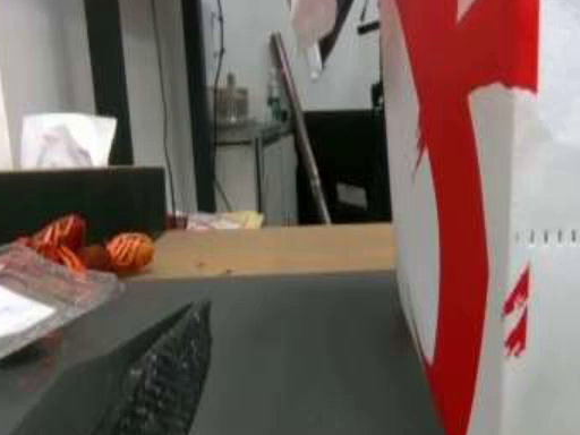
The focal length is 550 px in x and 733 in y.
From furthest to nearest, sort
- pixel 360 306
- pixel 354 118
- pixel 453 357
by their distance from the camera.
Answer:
pixel 354 118 → pixel 360 306 → pixel 453 357

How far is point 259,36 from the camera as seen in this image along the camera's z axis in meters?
2.69

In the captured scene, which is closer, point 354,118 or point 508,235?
point 508,235

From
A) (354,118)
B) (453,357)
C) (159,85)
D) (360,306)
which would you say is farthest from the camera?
(354,118)

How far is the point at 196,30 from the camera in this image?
1455mm

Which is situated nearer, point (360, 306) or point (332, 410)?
point (332, 410)

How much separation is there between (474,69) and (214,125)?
174.2cm

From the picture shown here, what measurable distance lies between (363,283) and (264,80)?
2.26 metres

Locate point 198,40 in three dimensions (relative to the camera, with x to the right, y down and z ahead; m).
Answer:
(-0.216, -0.326, 1.462)

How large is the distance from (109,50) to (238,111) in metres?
1.00

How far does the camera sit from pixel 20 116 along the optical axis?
0.90 metres

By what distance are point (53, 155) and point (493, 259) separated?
0.73m

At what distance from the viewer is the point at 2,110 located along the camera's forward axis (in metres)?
0.87

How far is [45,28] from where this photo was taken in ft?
3.15

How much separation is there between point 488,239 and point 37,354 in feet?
1.19

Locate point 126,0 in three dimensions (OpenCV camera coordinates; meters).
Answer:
(-0.300, -0.304, 1.145)

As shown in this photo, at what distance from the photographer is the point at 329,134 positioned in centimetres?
276.2

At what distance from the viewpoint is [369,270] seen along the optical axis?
1.969 ft

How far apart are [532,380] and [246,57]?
2.61 meters

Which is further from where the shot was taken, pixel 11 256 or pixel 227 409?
pixel 11 256

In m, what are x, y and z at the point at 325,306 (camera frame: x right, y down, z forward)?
(0.032, 0.059, 0.486)

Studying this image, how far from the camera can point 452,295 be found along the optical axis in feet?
0.72

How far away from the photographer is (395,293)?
499 millimetres
